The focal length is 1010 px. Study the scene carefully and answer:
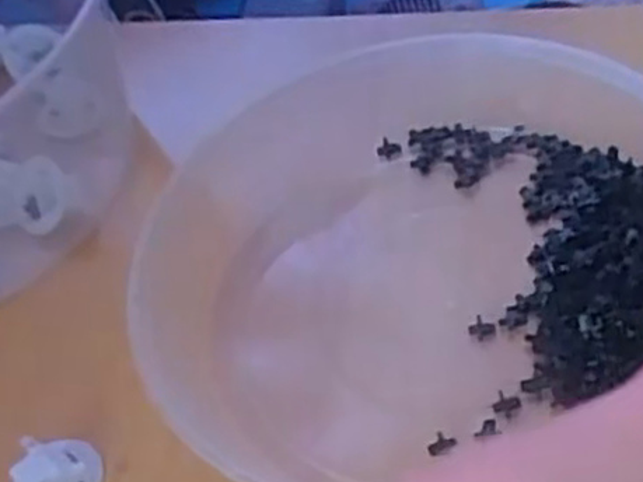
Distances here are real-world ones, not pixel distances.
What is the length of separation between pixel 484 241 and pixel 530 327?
5.1 cm

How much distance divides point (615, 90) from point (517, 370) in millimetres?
132

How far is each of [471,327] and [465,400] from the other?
34mm

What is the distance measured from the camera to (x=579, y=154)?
43.7 cm

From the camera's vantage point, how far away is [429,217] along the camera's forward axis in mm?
441

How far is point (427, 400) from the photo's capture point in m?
0.37

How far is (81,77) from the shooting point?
0.56 m

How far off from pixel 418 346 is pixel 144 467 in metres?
0.12

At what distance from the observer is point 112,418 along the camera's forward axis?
0.41 metres

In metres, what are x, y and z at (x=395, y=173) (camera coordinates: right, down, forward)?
(0.035, -0.030, 0.459)

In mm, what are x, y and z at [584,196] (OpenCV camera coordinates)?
(112, -19, 419)

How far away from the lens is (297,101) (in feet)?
1.55

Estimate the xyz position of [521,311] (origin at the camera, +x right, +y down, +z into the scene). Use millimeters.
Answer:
(80, 28, 392)

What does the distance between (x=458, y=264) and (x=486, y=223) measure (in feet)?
0.09

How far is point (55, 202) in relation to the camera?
481 mm

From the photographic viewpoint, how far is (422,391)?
377 mm

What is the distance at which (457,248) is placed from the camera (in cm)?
42.5

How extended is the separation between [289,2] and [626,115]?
1.081 feet
